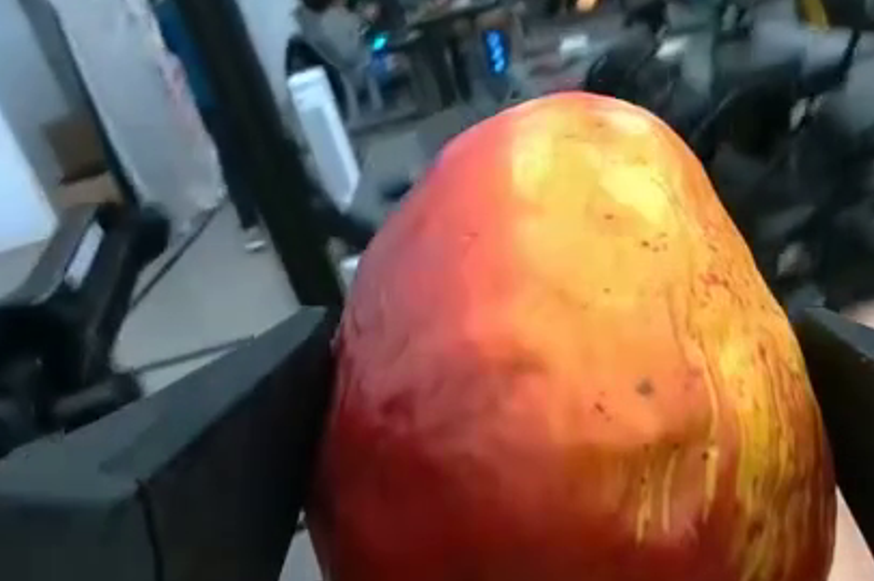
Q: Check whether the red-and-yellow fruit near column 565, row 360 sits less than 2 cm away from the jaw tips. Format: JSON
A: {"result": false}
